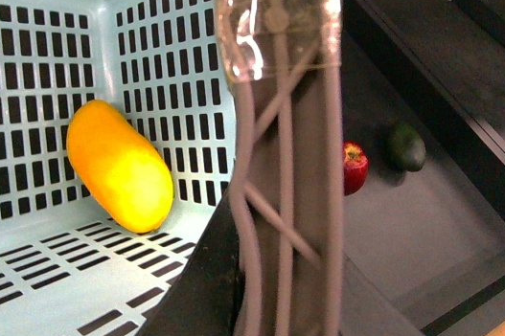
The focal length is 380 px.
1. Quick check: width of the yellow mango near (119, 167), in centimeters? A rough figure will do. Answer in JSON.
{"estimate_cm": 6}
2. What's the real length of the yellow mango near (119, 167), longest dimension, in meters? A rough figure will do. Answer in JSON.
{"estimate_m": 0.10}
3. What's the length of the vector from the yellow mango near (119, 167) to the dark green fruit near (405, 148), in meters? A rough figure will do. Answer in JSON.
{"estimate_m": 0.58}
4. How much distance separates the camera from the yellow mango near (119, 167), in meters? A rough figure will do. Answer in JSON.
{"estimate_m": 0.27}
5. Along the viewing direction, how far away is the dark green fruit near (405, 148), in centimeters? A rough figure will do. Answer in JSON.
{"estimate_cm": 69}
